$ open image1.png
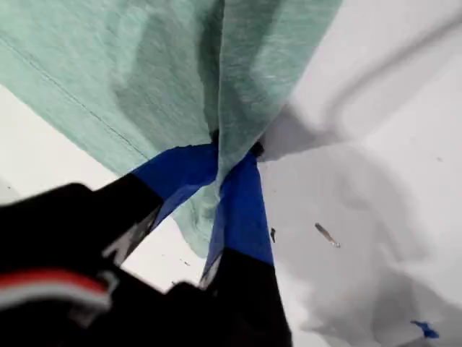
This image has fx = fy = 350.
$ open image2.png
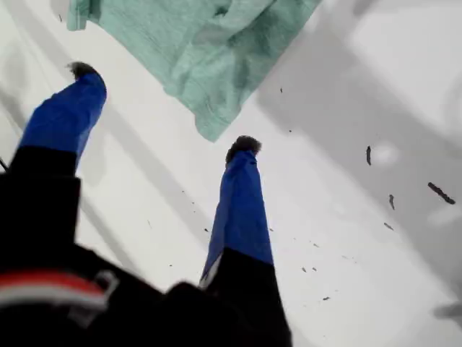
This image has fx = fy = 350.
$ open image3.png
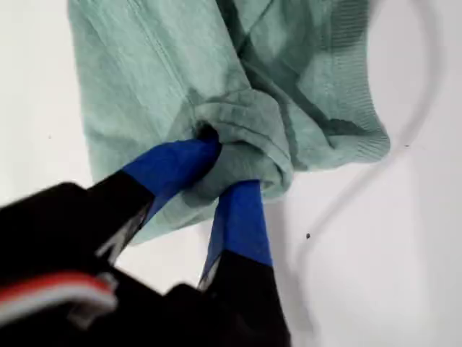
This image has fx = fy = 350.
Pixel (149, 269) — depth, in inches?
The depth is 9.8 inches.
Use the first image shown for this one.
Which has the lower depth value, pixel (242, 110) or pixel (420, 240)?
Pixel (242, 110) is the nearer one.
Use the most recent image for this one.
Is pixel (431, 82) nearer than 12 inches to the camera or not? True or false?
true
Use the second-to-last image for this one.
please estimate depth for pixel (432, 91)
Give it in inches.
I'd estimate 6.6 inches.
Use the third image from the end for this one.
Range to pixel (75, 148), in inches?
7.3 inches.
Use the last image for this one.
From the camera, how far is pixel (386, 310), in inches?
8.0 inches, roughly.
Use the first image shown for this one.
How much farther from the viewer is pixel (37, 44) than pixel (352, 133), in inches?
by 1.2 inches
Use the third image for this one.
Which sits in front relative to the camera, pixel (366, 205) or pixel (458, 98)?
Pixel (458, 98), I think.
